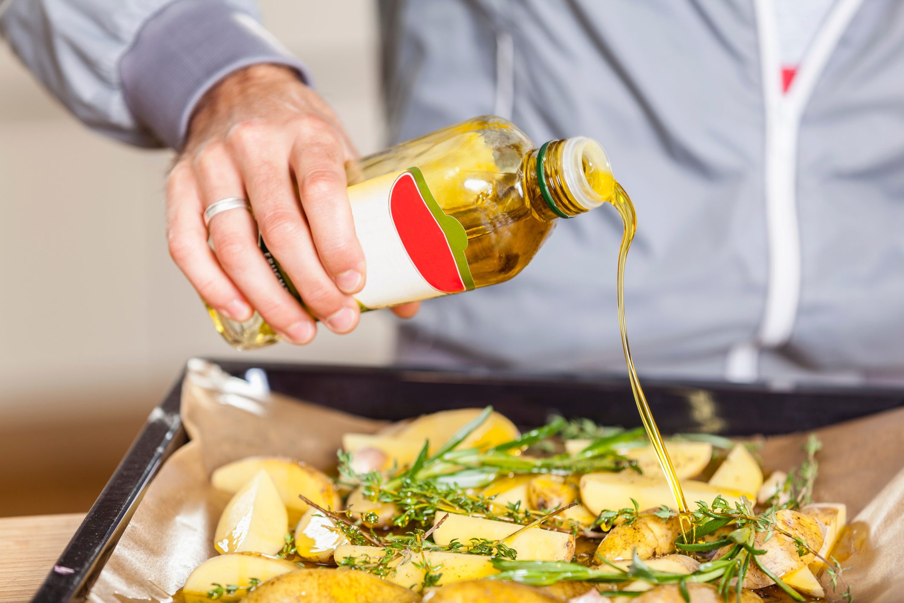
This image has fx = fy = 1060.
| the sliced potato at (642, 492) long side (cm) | 7.5 |
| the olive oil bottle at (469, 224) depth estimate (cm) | 46.5 |
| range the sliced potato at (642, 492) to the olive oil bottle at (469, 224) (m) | 0.152 |
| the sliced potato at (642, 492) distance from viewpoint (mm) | 499 |
